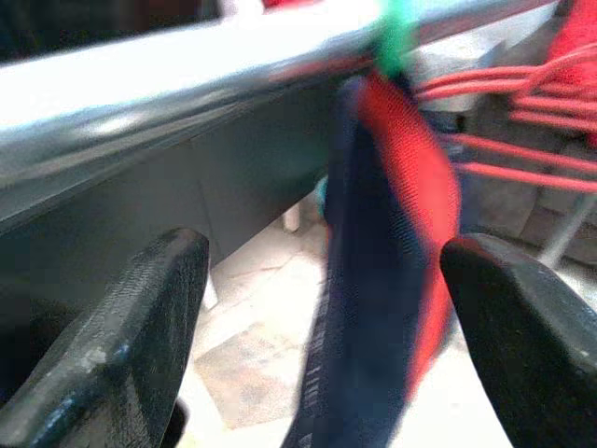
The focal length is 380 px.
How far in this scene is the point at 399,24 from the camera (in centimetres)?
8.6

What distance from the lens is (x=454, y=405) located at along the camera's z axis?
779 millimetres

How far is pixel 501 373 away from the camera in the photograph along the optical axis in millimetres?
74

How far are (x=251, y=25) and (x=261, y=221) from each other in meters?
0.843

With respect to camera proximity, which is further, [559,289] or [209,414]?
[209,414]

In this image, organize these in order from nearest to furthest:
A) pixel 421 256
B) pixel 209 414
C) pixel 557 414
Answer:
pixel 557 414, pixel 421 256, pixel 209 414

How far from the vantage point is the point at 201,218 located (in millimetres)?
758

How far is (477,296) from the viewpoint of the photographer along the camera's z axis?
8.3cm

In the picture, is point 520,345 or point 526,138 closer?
point 520,345

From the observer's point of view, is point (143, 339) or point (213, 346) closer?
point (143, 339)

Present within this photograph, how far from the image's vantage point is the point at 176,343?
76 mm

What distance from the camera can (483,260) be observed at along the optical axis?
0.263ft

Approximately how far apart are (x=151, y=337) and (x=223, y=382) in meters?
0.846

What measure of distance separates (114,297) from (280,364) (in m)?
0.850

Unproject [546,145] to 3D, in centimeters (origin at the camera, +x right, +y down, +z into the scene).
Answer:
(55.2, -17.6, 85.1)

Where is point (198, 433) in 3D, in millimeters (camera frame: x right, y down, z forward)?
(-211, 425, 755)

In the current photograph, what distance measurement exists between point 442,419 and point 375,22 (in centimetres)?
85.2

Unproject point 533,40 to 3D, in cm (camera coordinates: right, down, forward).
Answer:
(54.6, -43.2, 89.0)

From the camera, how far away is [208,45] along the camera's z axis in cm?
7.0

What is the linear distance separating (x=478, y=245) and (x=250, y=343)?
2.852ft

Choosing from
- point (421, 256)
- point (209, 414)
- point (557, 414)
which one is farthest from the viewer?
point (209, 414)

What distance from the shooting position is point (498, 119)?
0.878 meters
